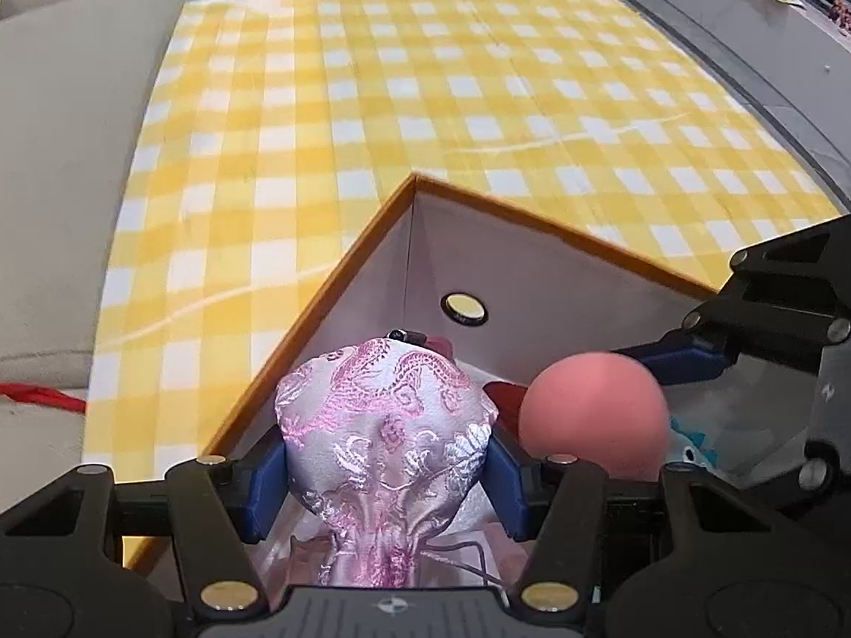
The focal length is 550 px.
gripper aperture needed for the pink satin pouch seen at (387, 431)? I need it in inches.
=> 1.8 in
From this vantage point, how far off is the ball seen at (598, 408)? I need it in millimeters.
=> 146 mm
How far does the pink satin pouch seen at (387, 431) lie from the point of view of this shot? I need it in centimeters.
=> 12.0 cm
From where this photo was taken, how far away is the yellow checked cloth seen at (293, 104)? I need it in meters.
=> 0.415 m
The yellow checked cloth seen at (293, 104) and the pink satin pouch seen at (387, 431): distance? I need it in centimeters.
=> 35.9 cm
